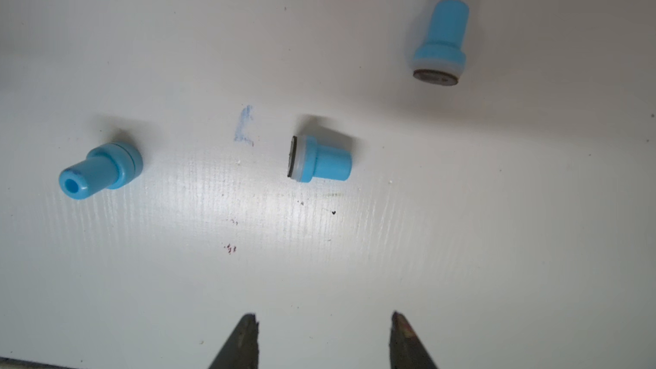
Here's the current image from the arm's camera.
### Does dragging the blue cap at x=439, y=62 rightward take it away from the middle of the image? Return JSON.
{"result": "yes"}

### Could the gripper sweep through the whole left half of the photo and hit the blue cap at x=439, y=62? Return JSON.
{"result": "no"}

